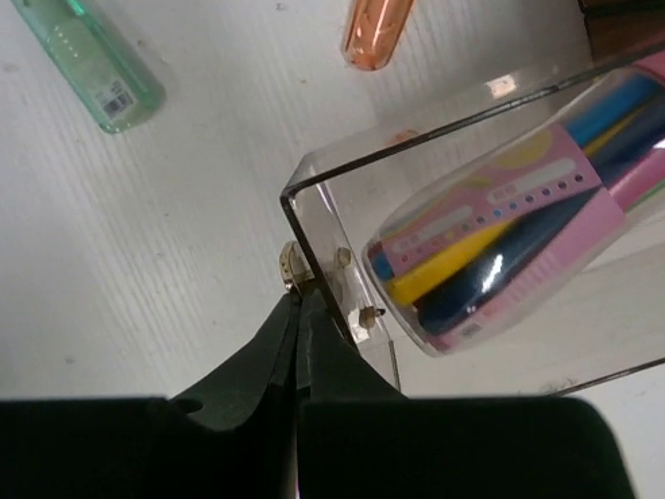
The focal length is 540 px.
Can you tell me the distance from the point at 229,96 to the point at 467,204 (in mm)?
136

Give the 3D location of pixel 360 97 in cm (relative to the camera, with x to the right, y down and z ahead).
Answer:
(1.3, -7.0, 24.4)

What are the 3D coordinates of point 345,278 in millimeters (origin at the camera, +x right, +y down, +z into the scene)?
(4, 9, 167)

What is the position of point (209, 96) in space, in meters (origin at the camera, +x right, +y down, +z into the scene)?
(-0.056, -0.070, 0.240)

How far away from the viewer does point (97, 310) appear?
0.273m

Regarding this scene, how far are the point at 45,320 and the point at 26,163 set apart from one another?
0.082 m

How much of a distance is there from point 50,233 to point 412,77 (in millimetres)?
189

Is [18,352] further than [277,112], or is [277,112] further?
[18,352]

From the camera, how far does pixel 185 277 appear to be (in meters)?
0.269

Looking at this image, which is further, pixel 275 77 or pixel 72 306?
pixel 72 306

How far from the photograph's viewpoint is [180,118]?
0.796ft

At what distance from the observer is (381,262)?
0.157 meters

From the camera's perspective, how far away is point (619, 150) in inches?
5.57

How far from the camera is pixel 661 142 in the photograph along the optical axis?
139 mm

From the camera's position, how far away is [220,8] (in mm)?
228

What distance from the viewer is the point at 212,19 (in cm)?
22.9

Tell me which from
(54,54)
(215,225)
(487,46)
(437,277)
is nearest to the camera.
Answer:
(437,277)

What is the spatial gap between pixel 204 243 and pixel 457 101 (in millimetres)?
139

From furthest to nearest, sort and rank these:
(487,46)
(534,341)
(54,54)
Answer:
1. (534,341)
2. (487,46)
3. (54,54)

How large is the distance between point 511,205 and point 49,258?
0.733ft

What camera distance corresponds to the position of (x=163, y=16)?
22.8cm

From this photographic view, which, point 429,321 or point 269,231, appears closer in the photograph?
point 429,321

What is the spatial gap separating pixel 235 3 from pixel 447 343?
0.170 m
